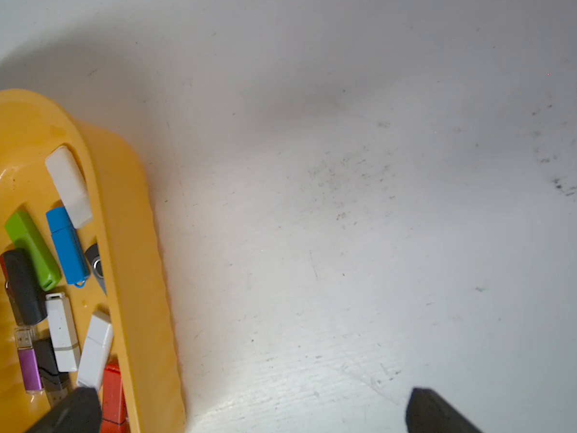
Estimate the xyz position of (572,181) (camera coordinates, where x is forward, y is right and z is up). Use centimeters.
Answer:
(17.9, 13.5, 1.6)

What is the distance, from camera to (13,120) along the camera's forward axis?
16.7 cm

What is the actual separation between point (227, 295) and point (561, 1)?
0.22m

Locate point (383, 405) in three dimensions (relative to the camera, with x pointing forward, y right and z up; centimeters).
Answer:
(19.9, 5.4, -10.4)

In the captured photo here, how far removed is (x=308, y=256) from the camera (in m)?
0.20

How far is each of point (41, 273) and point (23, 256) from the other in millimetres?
17

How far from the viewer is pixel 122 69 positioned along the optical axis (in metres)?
0.20

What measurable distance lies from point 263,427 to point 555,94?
0.23 metres

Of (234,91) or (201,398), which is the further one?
(201,398)

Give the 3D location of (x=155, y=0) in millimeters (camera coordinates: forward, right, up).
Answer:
(193, -83, 124)

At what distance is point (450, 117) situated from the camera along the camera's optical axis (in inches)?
7.15

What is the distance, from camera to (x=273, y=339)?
0.668 ft

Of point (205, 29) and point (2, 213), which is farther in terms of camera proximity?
point (2, 213)

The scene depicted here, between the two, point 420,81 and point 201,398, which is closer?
point 420,81

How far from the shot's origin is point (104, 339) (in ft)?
0.69

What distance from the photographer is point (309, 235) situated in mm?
195

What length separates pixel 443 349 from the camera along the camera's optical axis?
0.19 meters

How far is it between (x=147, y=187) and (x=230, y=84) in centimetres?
8.0

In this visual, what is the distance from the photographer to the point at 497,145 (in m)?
0.18

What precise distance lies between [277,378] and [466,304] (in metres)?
0.12

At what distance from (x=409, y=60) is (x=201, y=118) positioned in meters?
0.12
